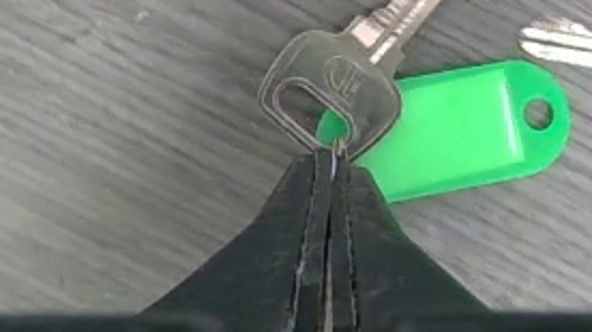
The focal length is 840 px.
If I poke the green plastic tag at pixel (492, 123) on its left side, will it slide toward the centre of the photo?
No.

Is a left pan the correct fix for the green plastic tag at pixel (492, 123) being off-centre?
No.

